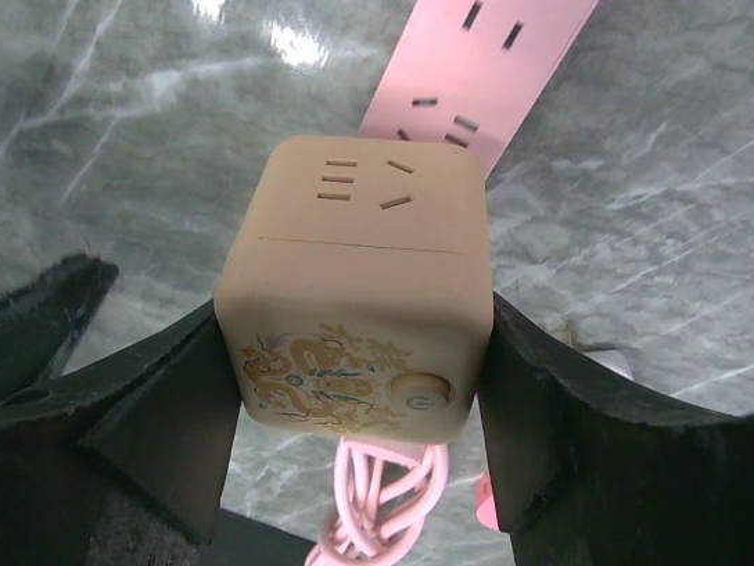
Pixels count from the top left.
> Looking at the picture, what's the actual width of the tan socket cube?
54 millimeters.
> Give me the depth of the tan socket cube.
104 millimeters.
